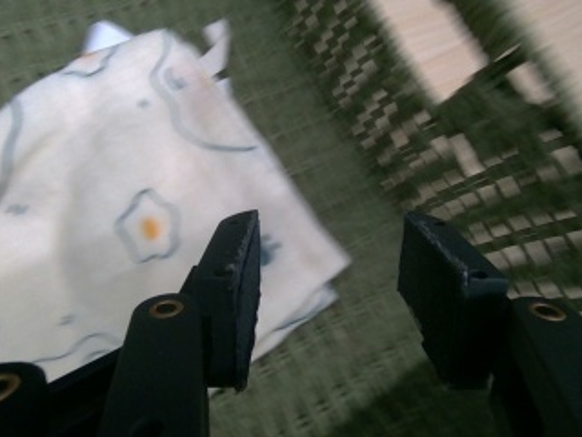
(1) Work out how far pixel column 550, row 212 is from the camera's viewpoint. In cm, please. Tell me briefly.
Solution: Somewhere near 13.5 cm.
(2) Estimate the distance from the camera to pixel column 370, row 88. In cm, please. Tell me briefly.
Solution: Depth: 18.8 cm.
(3) I need to know which of pixel column 544, row 219 and the point seen at column 91, row 228 is farther from the camera. Answer in a sentence.
Solution: It's the point seen at column 91, row 228.
(4) Judging by depth only, is pixel column 148, row 263 nearer to the viewer than pixel column 293, row 113?
Solution: yep
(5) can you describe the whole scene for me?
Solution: two dark gripper jaws reach in from the bottom of the view, held apart. a white cloth with blue line drawings and an orange-centred flower shape lies on the left, on a green woven surface. toward the upper right the weave has lighter patches, with some pale wood-like material in the corner, and the picture is a bit blurry.
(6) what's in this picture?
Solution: a dark gripper is open over a green woven surface, with a white patterned cloth lying on it.
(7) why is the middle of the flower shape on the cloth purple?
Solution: it isn't purple, the middle of that flower shape is orange-yellow.
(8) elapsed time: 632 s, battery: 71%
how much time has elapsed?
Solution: 632 s have elapsed.
